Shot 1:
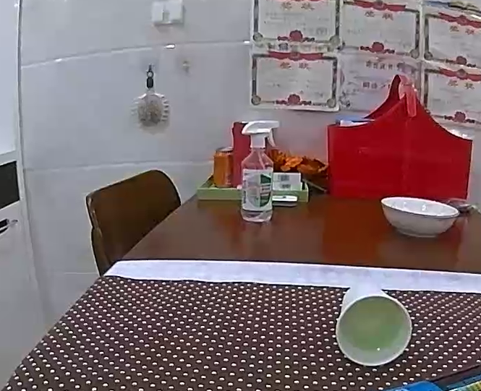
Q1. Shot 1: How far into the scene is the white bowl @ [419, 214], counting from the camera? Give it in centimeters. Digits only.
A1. 84

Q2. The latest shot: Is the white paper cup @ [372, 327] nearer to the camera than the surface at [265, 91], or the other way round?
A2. white paper cup @ [372, 327]

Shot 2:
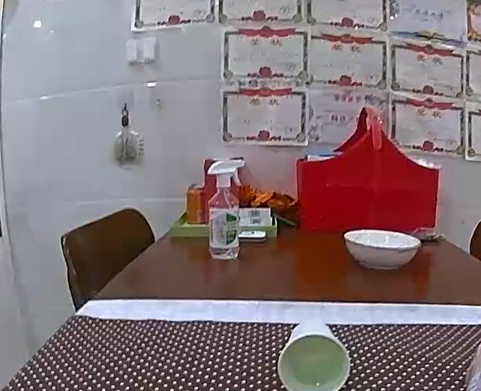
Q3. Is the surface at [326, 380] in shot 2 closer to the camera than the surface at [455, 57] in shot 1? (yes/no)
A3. Yes

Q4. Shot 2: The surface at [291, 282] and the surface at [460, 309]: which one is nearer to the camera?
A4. surface at [460, 309]

